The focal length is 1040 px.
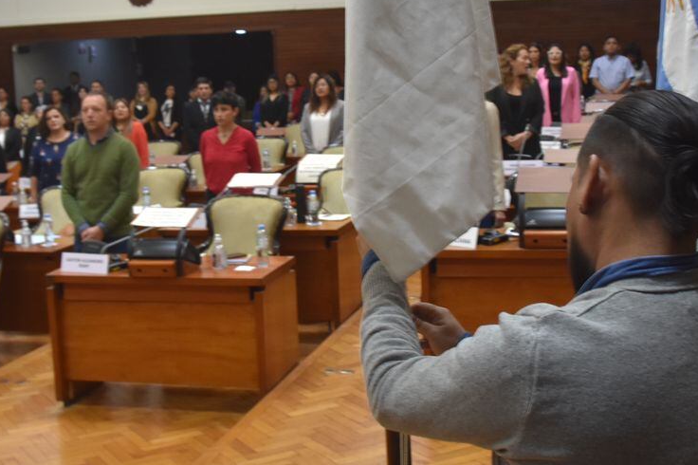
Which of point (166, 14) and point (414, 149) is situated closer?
point (414, 149)

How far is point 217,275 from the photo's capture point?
5.65m

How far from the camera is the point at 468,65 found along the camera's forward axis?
162 centimetres

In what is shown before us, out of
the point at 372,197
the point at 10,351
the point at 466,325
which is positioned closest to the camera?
the point at 372,197

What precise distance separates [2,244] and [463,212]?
5.84 meters

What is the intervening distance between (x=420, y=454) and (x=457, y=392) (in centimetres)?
330

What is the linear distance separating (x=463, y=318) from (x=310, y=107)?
194 inches

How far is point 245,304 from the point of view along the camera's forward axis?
5562 millimetres

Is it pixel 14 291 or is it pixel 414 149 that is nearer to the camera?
pixel 414 149

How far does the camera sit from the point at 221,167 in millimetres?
7975

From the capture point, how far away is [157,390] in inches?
243

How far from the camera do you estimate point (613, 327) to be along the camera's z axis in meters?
1.20

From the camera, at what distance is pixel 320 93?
918 cm

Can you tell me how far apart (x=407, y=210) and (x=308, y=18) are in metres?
15.8

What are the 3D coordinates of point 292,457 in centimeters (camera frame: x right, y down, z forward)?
(-25, 97, 460)

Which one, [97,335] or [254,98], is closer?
[97,335]

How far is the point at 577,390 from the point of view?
3.89 ft

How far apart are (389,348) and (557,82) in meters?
11.1

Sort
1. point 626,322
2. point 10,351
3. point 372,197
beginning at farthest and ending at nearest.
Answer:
1. point 10,351
2. point 372,197
3. point 626,322

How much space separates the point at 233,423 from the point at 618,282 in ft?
14.7

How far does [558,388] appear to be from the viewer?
46.6 inches

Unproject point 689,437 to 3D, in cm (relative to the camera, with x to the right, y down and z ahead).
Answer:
(39, 24, 122)

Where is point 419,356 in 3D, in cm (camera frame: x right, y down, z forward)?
(9, 16, 133)
